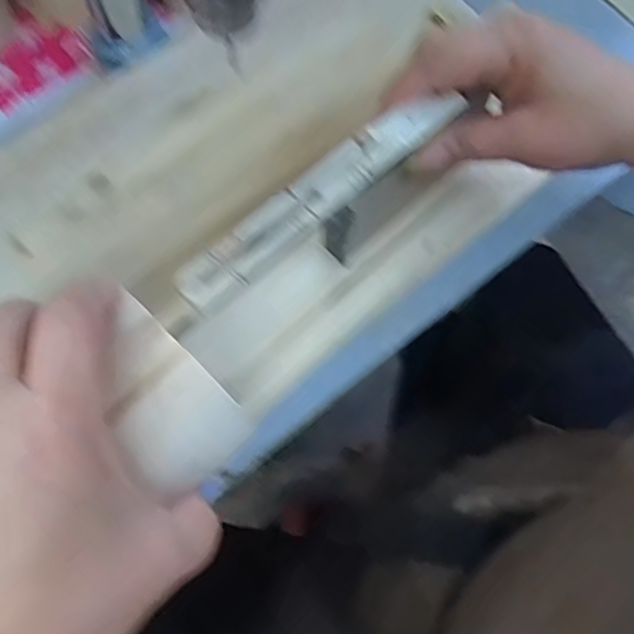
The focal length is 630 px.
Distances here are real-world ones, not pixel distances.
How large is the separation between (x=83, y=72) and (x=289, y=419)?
10.37 inches

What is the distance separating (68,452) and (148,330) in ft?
0.191

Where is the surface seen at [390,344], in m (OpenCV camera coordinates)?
(0.042, 0.016, 0.365)

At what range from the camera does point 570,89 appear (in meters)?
0.253

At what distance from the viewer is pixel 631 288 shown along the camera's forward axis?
112.9 cm

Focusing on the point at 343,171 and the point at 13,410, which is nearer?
the point at 13,410

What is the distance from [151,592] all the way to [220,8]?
0.193 metres

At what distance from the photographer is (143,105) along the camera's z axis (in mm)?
370

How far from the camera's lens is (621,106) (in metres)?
0.254

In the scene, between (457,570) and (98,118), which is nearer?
(457,570)

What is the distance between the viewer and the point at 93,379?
187mm

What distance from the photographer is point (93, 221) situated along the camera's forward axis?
1.125ft

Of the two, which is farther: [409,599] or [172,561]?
[409,599]

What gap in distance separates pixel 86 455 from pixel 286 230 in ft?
0.390

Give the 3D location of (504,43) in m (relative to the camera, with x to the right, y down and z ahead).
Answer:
(0.076, -0.110, 0.256)

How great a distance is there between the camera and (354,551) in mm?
351

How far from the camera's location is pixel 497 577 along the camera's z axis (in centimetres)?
26.5

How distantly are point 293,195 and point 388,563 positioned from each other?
0.194 metres

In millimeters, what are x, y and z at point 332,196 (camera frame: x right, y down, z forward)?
(7, -50, 262)

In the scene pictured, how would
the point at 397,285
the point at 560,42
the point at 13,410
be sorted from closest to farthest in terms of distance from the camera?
the point at 13,410 → the point at 560,42 → the point at 397,285

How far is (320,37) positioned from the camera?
0.388m

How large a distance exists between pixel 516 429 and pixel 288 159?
228mm

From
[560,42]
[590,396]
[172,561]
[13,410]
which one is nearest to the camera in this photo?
[13,410]
